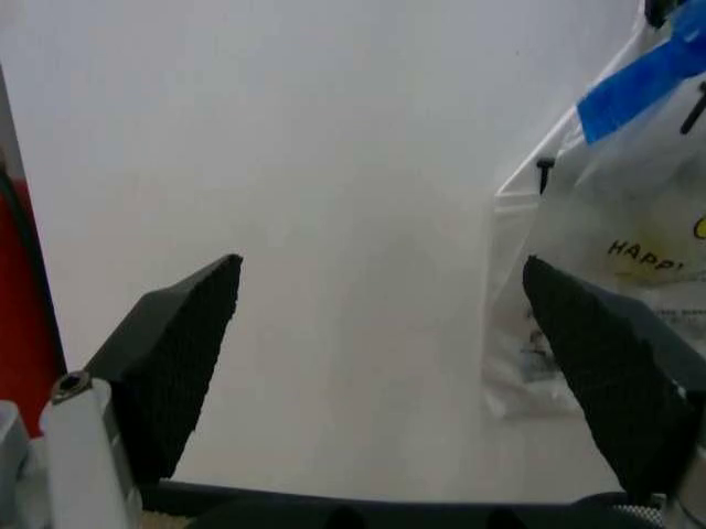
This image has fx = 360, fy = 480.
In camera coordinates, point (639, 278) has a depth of 17.1 inches.
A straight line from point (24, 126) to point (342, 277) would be 17.9 inches long.
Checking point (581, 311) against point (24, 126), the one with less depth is point (581, 311).
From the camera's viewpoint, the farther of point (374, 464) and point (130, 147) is point (374, 464).
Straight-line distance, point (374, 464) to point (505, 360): 9.0 inches.
